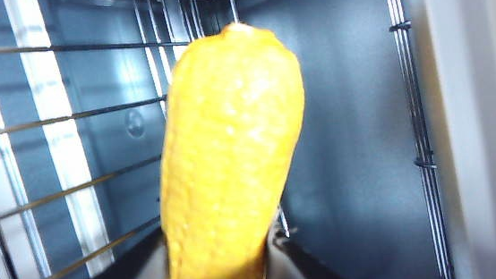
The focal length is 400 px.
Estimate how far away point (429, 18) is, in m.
0.130
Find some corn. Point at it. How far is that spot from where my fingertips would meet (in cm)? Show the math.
Where the fingertips would meet: at (218, 236), depth ≈ 13.4 cm
Corn: at (235, 97), depth ≈ 9.6 cm
Forward = object depth - fingertip depth = 9.6 - 13.4 = -3.8 cm
Right of the fingertips ≈ 0.4 cm
Down from the fingertips ≈ -4.0 cm
Total distance = √(forward² + right² + down²) = √((-3.8)² + 0.4² + (-4.0)²) = 5.5 cm
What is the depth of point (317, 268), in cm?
9.1
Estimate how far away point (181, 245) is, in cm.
10.9
